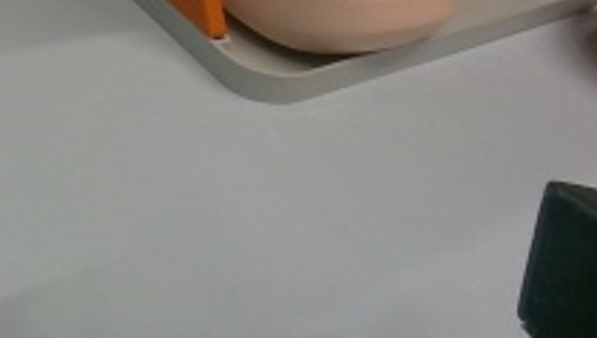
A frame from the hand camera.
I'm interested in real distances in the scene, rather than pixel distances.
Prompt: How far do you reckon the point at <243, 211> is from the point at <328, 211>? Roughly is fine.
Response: 1 inch

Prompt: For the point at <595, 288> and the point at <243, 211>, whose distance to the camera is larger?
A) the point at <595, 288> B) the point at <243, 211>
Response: B

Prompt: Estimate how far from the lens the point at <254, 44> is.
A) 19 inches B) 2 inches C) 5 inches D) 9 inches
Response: D

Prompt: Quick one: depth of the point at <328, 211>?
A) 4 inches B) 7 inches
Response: B

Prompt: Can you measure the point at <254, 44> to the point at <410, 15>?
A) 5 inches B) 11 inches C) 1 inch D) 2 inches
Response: D

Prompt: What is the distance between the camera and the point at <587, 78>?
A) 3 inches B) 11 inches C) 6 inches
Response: B

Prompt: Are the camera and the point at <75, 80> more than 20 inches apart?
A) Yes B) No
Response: B

